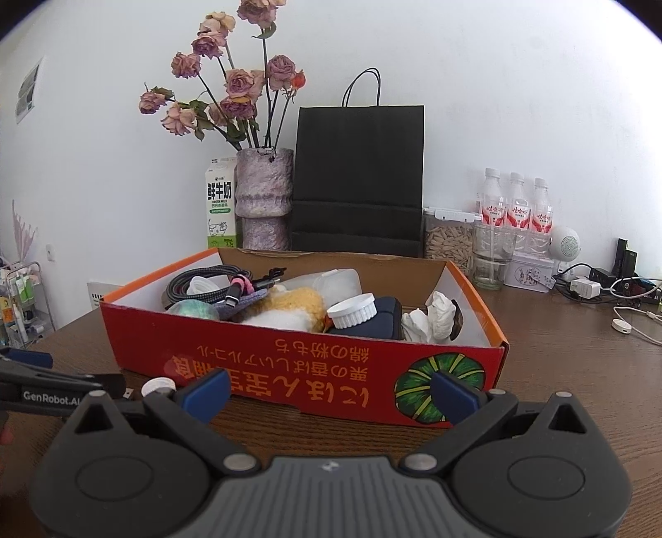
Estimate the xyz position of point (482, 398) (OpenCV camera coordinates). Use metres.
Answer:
(0.048, 0.032, 0.087)

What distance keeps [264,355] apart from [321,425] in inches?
2.54

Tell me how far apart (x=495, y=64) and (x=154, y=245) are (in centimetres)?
108.0

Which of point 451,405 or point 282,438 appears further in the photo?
point 282,438

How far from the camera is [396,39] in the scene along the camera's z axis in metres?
0.514

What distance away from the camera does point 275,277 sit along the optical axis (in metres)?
0.307

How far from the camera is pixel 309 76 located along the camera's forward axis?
59.2 centimetres

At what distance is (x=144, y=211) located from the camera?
823 mm

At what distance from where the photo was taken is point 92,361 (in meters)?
0.255

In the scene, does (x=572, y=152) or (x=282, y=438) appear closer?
(x=282, y=438)

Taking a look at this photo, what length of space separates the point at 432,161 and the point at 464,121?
0.410ft

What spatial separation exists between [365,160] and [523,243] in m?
0.379

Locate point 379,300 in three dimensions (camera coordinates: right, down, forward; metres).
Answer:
(0.049, 0.001, 0.312)

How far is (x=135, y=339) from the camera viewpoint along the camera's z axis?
223 millimetres

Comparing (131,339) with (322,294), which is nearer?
(131,339)

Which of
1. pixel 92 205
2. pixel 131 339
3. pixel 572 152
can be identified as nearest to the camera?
pixel 131 339

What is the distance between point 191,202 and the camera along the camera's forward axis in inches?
30.44

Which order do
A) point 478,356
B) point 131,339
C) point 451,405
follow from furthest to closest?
point 131,339 > point 478,356 > point 451,405

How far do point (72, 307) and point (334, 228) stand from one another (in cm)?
138.5

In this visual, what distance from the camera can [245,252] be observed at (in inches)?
16.70

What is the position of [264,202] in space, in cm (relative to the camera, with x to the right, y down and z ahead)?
(-14.0, -19.9, 60.3)

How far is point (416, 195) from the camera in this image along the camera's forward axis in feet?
1.739

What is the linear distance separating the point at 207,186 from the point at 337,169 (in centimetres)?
30.7
